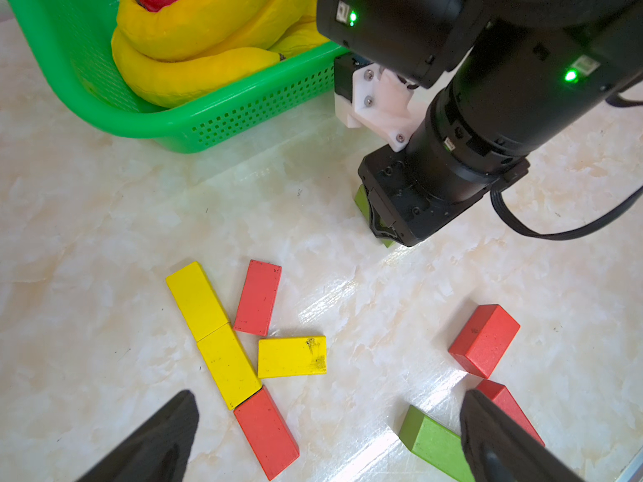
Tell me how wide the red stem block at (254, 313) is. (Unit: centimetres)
3 cm

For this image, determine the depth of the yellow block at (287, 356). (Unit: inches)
10 in

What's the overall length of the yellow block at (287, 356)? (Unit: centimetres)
6 cm

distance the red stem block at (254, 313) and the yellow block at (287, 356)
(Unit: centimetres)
5 cm

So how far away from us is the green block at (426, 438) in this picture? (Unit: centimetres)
23 cm

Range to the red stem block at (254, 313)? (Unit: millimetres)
250 mm

